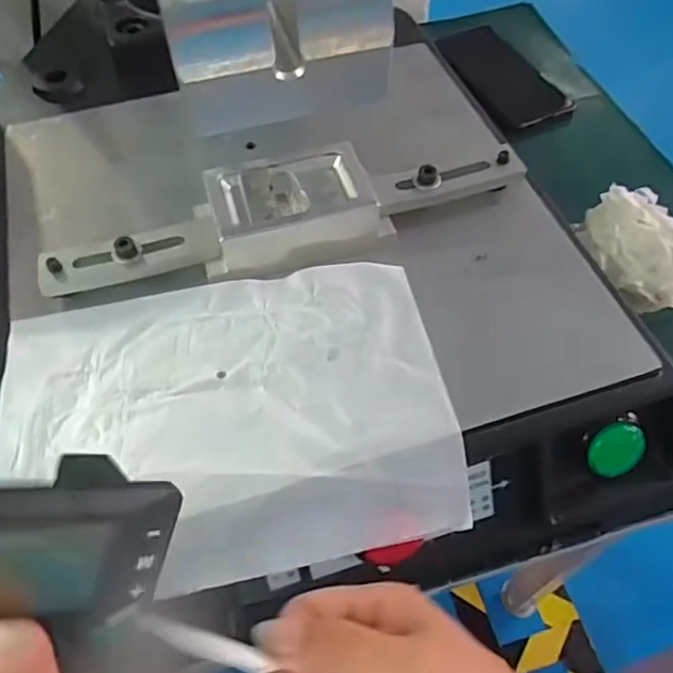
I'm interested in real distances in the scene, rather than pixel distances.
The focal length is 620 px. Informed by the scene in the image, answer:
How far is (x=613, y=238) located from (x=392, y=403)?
21.2 centimetres

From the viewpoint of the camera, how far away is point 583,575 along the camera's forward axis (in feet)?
3.606

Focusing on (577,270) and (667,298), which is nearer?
(577,270)

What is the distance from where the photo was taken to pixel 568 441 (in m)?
0.362

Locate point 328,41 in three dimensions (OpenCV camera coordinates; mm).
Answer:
(-4, -133, 280)

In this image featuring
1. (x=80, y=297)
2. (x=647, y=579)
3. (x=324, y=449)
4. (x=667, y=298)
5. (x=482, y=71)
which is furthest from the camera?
(x=647, y=579)

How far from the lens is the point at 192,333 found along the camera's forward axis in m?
0.373

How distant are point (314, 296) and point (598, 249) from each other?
0.689 feet

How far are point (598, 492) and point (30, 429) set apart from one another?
0.335m

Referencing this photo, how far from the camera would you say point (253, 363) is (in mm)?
360

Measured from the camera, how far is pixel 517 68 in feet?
2.063

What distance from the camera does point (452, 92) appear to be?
490 millimetres

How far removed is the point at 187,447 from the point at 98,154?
0.257 metres

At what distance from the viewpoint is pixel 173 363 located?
36.1 cm

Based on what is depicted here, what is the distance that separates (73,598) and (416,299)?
262 mm

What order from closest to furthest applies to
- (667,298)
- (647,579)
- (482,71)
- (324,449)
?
1. (324,449)
2. (667,298)
3. (482,71)
4. (647,579)

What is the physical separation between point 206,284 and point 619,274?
28.3cm

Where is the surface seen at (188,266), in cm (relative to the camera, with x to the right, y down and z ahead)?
(-9.3, -4.4, 39.0)

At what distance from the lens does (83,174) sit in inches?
17.86

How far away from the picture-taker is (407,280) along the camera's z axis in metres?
0.394

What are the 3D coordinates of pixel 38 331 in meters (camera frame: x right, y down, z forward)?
(-0.179, -0.003, 0.373)

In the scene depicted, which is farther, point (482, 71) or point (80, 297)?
point (482, 71)

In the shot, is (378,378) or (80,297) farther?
(80,297)
